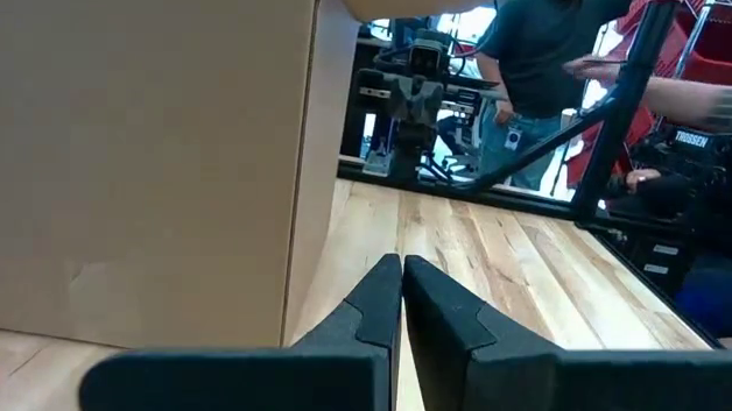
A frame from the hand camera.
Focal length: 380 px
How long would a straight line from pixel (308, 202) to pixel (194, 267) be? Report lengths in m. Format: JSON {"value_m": 0.087}
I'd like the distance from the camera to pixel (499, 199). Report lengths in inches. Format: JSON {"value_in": 27.3}
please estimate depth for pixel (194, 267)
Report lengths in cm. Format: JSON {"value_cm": 24.6}
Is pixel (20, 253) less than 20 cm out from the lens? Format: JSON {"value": false}
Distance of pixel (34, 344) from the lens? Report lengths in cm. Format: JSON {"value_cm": 26.4}
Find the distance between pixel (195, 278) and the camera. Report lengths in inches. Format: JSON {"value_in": 9.8}
